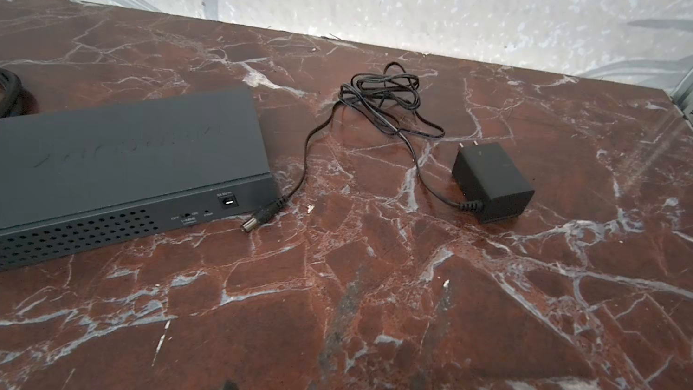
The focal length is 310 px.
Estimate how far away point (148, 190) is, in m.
0.183
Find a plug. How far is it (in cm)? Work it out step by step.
Pixel: (486, 174)
Endpoints: (471, 145), (513, 216)
Apparent size = √((513 - 471)² + (216 - 145)²) = 82 px
Physical size ≈ 5.7 cm
Distance from the camera = focal length · physical size / apparent size = 310 · 5.7 / 82 = 21.5 cm
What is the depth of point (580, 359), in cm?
17.2
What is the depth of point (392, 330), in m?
0.173
